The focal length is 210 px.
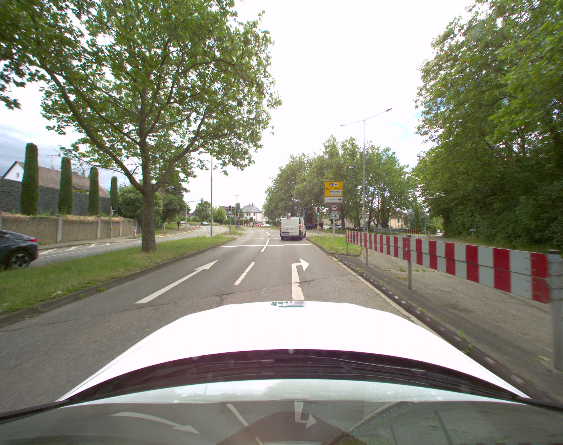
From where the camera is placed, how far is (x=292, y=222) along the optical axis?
1748 cm

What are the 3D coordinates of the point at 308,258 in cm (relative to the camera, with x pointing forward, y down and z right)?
(893, 158, 96)

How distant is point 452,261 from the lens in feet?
11.0

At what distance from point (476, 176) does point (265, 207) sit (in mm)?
50328

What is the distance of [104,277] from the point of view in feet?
18.2

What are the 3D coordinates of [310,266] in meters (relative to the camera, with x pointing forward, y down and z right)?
(7.48, 1.57, 0.89)

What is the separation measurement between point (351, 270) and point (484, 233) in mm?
17904

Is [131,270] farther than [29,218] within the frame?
No

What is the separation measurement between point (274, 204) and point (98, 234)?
4062 cm

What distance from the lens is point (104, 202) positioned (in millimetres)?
27109

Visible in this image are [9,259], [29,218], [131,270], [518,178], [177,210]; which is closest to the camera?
[131,270]

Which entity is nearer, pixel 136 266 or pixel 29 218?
pixel 136 266

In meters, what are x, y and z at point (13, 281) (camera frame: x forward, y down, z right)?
(4.94, 1.39, -6.37)

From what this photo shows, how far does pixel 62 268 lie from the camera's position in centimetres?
647

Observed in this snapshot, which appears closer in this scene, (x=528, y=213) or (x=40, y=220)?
(x=528, y=213)

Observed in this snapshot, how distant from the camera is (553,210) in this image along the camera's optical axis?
33.3ft

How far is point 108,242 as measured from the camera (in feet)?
65.6

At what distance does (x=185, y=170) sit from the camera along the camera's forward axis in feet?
45.0

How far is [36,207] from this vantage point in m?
17.3

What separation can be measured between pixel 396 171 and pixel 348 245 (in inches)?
1368

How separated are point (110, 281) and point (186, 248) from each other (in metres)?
6.04

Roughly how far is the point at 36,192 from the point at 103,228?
6190 millimetres

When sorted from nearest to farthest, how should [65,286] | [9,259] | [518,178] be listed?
[65,286], [9,259], [518,178]
